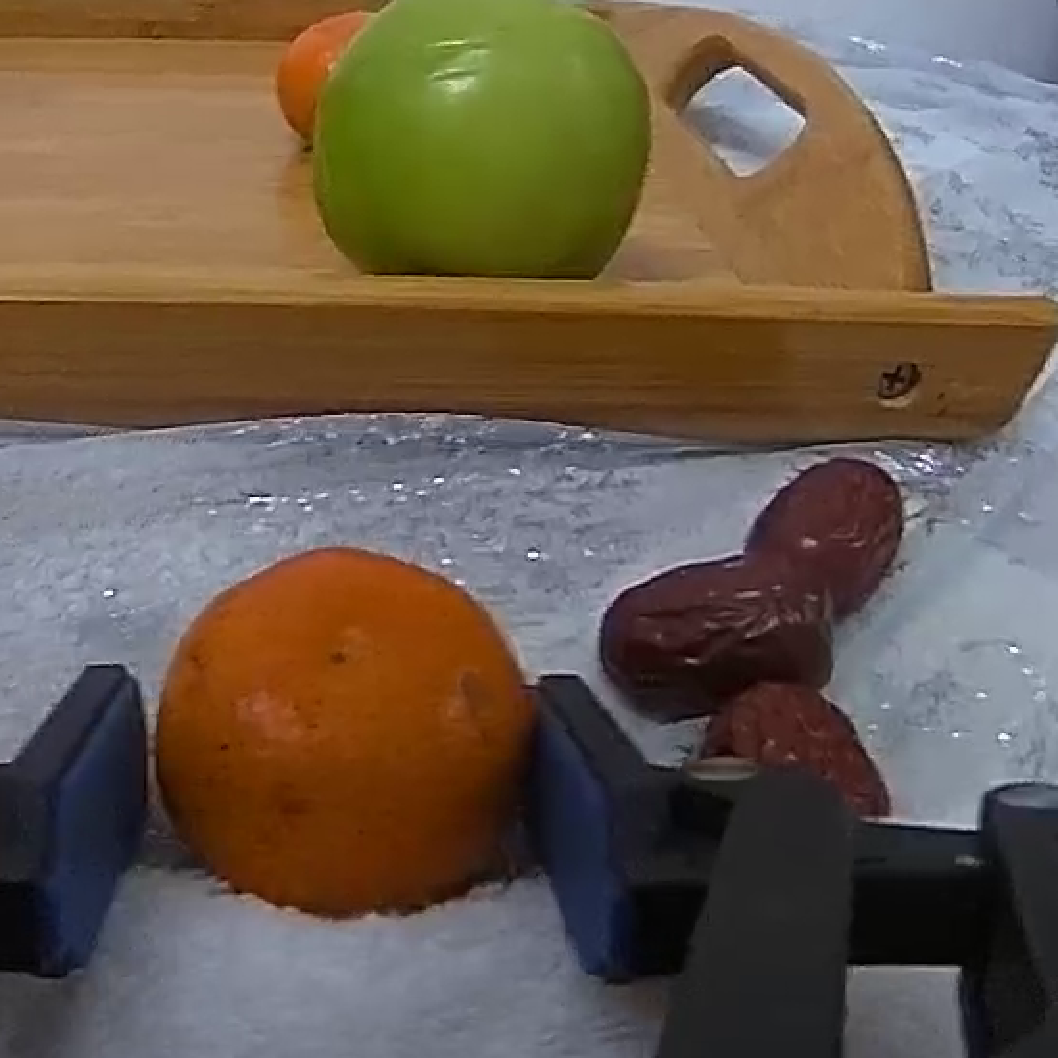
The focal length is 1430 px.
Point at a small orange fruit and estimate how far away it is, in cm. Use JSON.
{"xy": [338, 747], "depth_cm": 12.1}
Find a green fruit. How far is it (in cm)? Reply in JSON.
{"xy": [488, 123], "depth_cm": 22.7}
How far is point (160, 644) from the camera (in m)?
0.190
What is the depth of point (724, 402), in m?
0.230
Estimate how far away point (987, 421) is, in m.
0.235
